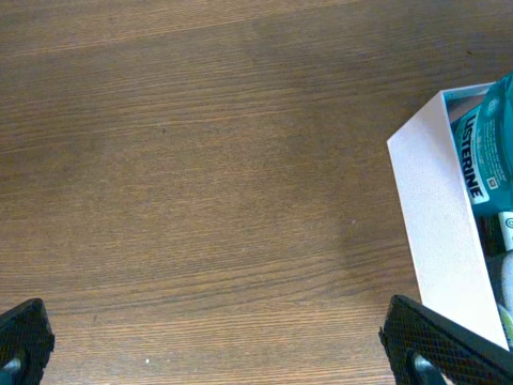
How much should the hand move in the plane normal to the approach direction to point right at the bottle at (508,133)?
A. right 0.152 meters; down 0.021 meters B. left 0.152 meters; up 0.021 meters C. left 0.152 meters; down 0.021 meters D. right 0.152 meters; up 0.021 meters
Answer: D. right 0.152 meters; up 0.021 meters
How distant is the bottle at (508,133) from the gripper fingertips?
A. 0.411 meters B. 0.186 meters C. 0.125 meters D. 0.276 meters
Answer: B. 0.186 meters
